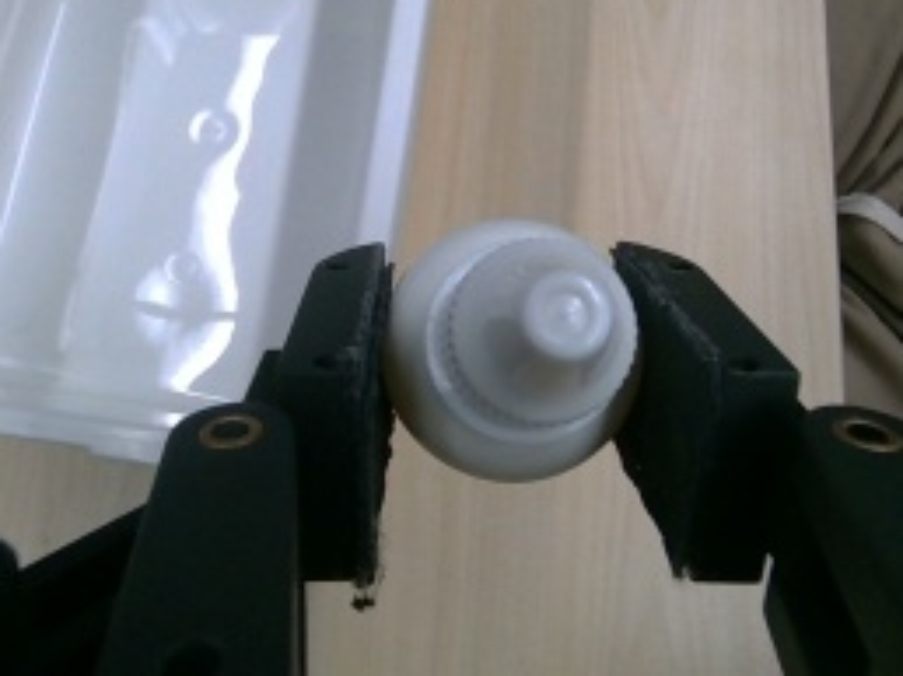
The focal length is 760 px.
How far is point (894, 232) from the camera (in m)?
0.382
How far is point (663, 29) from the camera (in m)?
0.313
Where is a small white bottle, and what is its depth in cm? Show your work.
Position in the image: (516, 362)
Edges: (390, 352), (635, 352)
Apparent size = 635 − 390 = 245 px
Actual size ≈ 2.8 cm
Distance from the camera = focal length × actual size / apparent size = 760 × 2.8 / 245 = 8.7 cm
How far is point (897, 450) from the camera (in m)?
0.066
